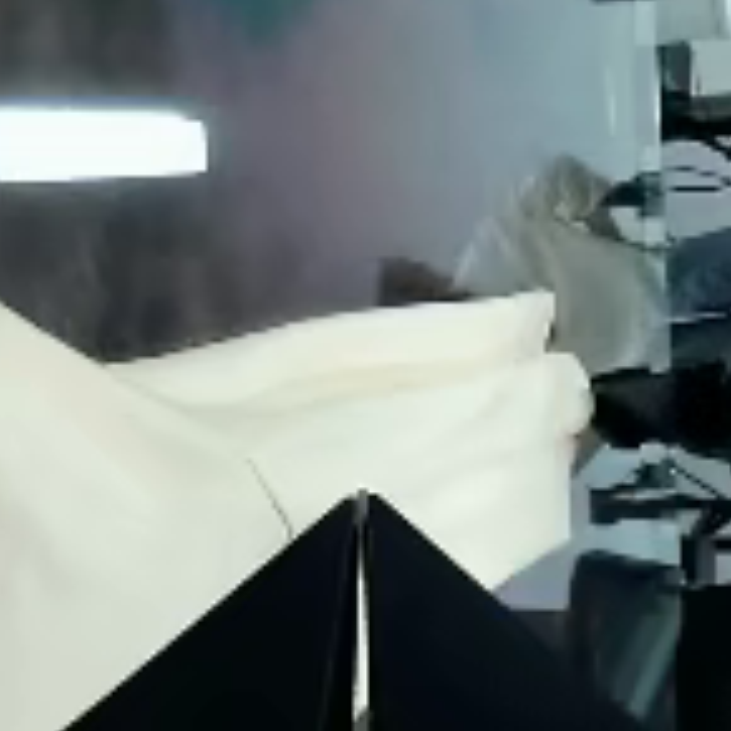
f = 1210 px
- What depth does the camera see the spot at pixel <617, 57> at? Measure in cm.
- 98 cm.
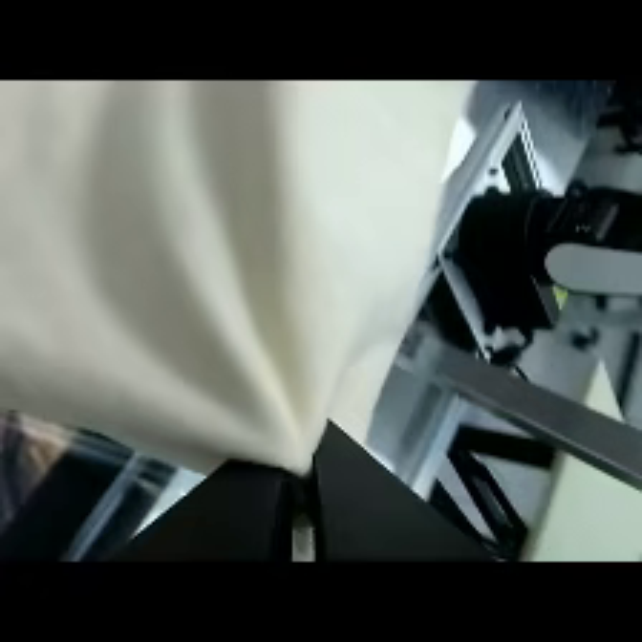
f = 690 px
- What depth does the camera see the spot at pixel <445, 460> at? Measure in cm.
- 72 cm.
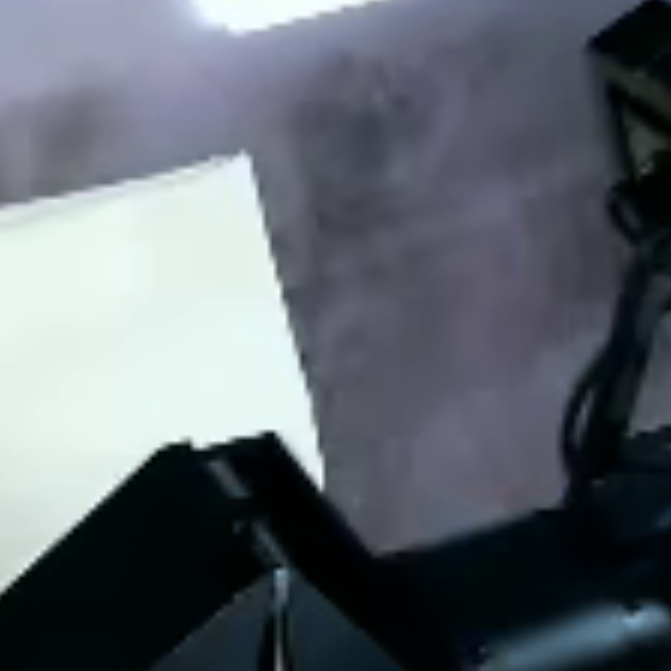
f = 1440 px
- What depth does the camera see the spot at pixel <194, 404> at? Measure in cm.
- 51 cm.
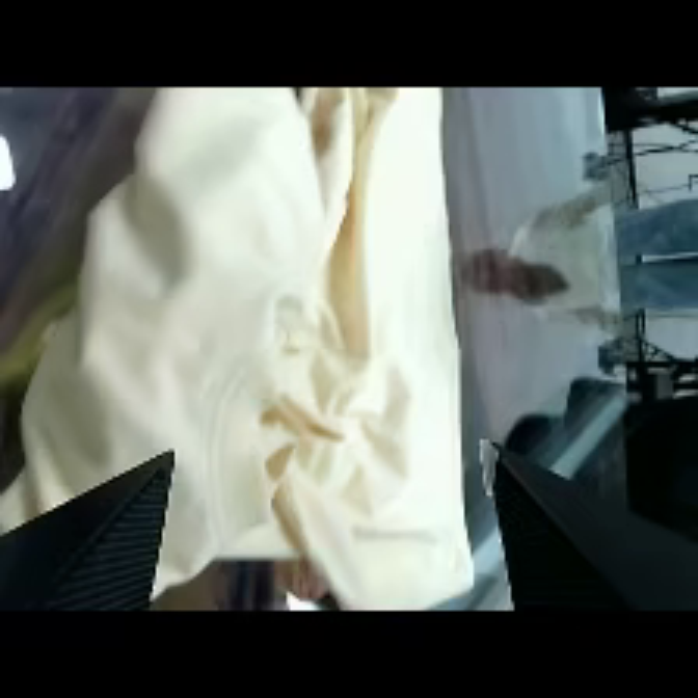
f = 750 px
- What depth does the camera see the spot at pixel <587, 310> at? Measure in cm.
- 103 cm.
